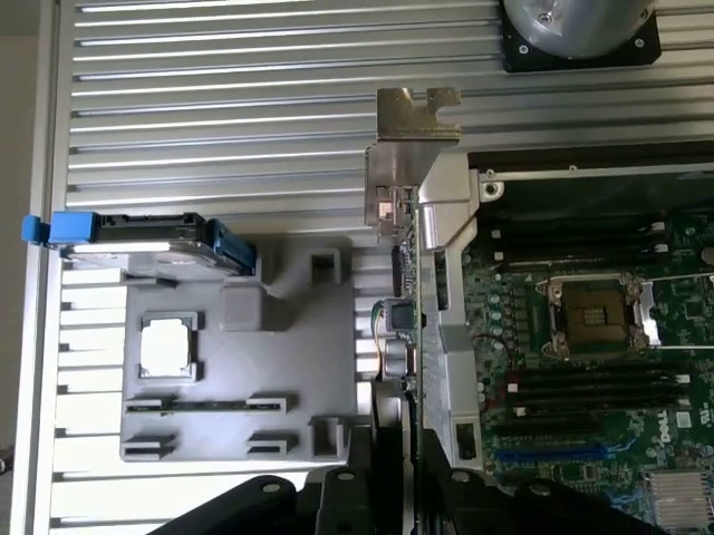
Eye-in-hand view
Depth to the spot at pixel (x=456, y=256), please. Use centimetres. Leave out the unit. 27.2
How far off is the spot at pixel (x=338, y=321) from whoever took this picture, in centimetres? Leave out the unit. 41.8
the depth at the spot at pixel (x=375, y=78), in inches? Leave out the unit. 18.0
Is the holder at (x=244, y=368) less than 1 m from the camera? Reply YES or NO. YES
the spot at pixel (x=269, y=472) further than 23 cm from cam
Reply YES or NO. YES
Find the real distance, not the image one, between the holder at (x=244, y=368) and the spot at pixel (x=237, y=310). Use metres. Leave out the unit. 0.152
